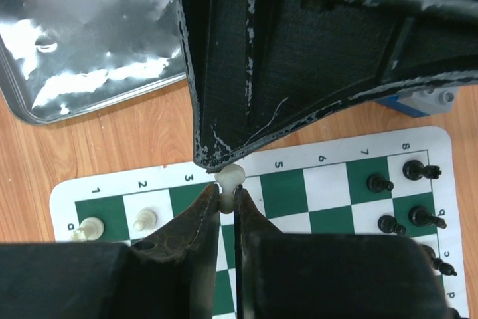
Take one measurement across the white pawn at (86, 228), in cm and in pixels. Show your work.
Physical size ≈ 2.0 cm
Opposite edges: (76, 228), (103, 228)
Size in the image = 103 − 76 = 27 px
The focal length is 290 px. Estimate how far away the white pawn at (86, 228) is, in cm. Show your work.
Distance from the camera = focal length × physical size ÷ size in the image = 290 × 2.0 ÷ 27 = 21.5 cm
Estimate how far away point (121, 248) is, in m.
0.04
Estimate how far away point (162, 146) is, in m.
0.23
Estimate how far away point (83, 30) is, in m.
0.22
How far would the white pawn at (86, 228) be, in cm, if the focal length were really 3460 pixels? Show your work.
Distance from the camera = focal length × physical size ÷ size in the image = 3460 × 2.0 ÷ 27 = 256.3 cm
